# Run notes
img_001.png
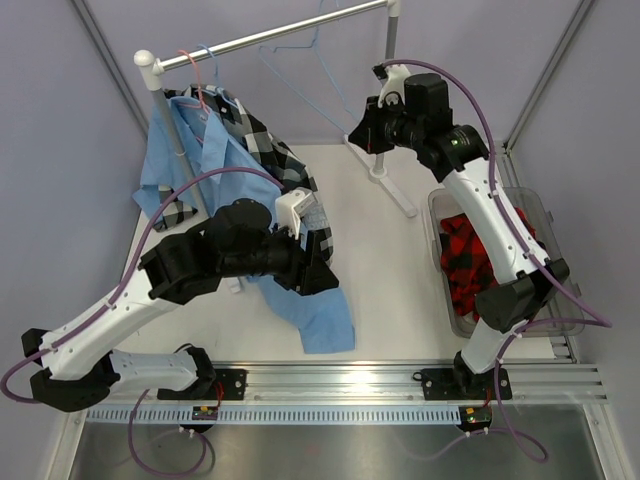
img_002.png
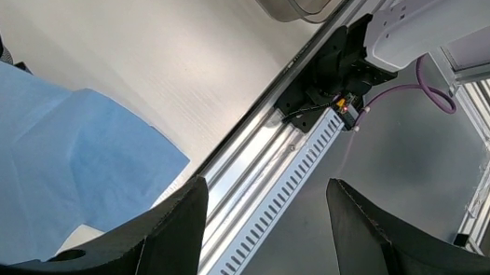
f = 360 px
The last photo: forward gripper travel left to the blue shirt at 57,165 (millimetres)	126
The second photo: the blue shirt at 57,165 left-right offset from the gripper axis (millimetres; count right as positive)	-210
